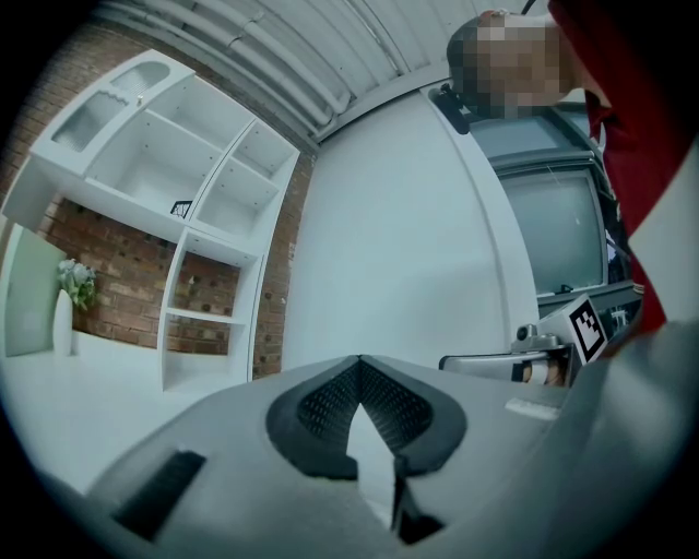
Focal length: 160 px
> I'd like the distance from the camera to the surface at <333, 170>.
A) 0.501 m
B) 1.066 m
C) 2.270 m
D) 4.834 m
B)
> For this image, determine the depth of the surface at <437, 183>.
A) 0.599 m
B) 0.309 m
A)
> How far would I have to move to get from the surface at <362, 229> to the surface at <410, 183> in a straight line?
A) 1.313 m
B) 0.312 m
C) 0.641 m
B)
